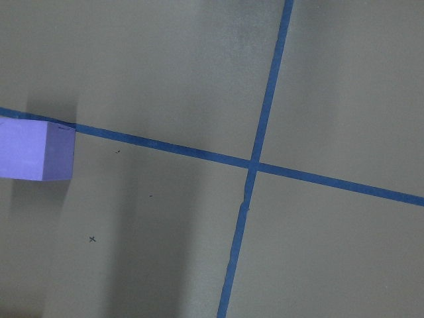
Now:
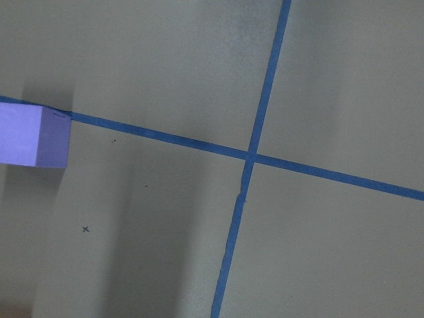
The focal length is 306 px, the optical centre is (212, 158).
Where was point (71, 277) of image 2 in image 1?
[79, 287]
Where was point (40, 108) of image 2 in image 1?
[46, 123]
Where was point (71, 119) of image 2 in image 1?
[76, 131]
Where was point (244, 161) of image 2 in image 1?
[246, 170]
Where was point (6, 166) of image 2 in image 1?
[12, 181]
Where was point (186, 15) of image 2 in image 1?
[187, 25]
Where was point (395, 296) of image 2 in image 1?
[396, 299]
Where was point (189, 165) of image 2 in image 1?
[193, 174]
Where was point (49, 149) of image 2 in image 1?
[55, 162]
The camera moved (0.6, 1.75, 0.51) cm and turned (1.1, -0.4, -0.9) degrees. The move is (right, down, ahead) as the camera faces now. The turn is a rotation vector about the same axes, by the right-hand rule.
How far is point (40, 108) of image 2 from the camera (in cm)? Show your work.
Match in image 1: (46, 123)
Lens distortion: small
Corrected for the turn = (46, 123) rotated by (-1.1, 0.4, 0.9) degrees = (50, 126)
Parallax in y = 126 - 108 = 18 px
Pixels from centre = 126 - 158 = -32 px
Depth = (focal length * move down - pixels from centre * move ahead) / parallax = (306 * 1.75 - (-32) * 0.51) / 18 = (535.5 - (-16.32)) / 18 = 551.82 / 18 = 30.7 cm
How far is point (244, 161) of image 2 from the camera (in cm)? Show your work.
Match in image 1: (246, 170)
Lens distortion: small
Corrected for the turn = (246, 170) rotated by (-1.1, 0.4, 0.9) degrees = (248, 176)
Parallax in y = 176 - 161 = 15 px
Pixels from centre = 176 - 158 = 18 px
Depth = (focal length * move down - pixels from centre * move ahead) / parallax = (306 * 1.75 - 18 * 0.51) / 15 = (535.5 - 9.18) / 15 = 526.32 / 15 = 35.1 cm
